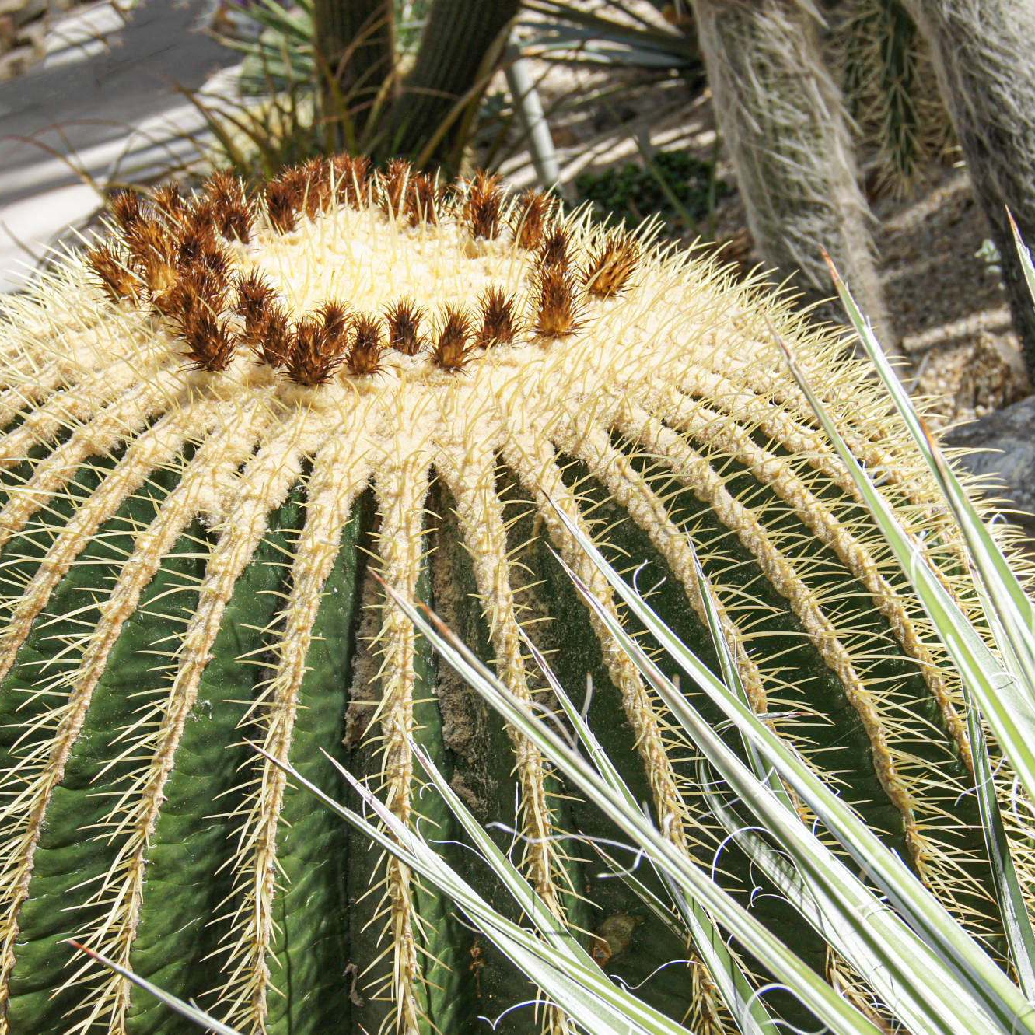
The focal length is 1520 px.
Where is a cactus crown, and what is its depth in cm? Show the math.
Location: (394, 263)
Endpoints: (91, 267), (632, 272)
Size in the image = √((632 − 91)² + (272 − 267)²) = 541 px
Actual size ≈ 24.4 cm
Distance = focal length × actual size / size in the image = 1520 × 24.4 / 541 = 68.6 cm
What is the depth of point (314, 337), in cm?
61.9
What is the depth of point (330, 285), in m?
0.675
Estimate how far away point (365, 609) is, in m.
0.623
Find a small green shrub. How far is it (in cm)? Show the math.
Location: (655, 194)
Endpoints: (579, 191), (727, 187)
Size in the image = √((727 − 579)² + (191 − 187)²) = 148 px
Actual size ≈ 17.4 cm
Distance = focal length × actual size / size in the image = 1520 × 17.4 / 148 = 178.7 cm
